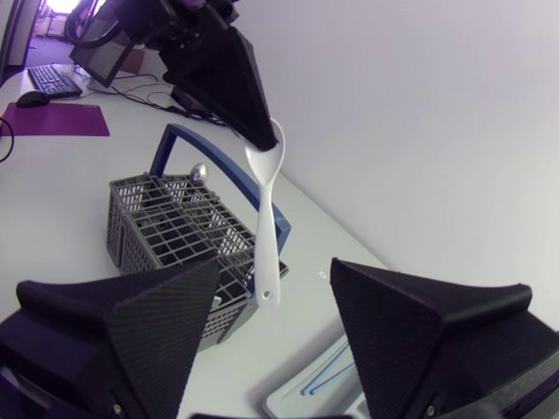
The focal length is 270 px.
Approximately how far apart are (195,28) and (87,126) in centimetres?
68.3

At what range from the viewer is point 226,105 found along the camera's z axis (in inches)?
6.04

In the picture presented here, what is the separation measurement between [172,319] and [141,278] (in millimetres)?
14

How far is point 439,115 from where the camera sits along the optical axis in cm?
58.8

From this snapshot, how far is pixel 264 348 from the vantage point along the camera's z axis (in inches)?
13.54

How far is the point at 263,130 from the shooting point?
0.538 feet

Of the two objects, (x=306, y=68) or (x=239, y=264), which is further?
(x=306, y=68)

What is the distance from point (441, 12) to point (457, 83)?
0.240 m

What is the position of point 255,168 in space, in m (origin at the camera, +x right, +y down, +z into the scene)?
(-0.016, -0.028, 0.175)

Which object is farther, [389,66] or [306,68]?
[306,68]

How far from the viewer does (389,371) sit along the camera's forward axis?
64mm

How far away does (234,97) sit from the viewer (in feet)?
0.492

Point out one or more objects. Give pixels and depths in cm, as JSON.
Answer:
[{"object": "white plastic spoon", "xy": [266, 210], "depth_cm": 17.1}]

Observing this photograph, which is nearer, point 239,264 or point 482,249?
point 239,264

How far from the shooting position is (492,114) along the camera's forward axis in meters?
0.489

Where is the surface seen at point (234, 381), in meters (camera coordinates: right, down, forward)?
(-0.056, 0.218, 0.281)

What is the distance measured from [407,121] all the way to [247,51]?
0.657 metres

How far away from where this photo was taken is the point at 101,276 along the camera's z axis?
11.92 inches
